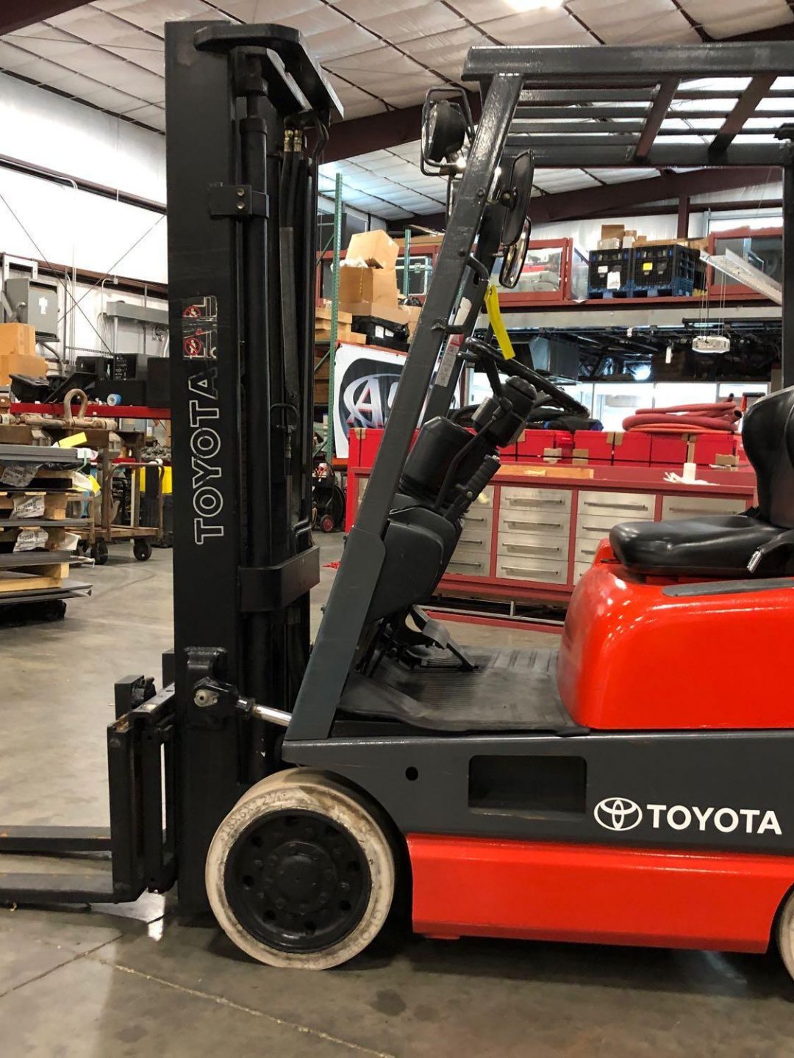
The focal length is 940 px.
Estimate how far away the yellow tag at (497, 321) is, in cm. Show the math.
Edge pixels: (488, 284), (509, 360)
Actual size ≈ 21.7 cm
Apparent size = sqrt((509 - 488)^2 + (360 - 284)^2) = 79 px
Distance from the camera = focal length * actual size / apparent size = 940 * 21.7 / 79 = 258.2 cm
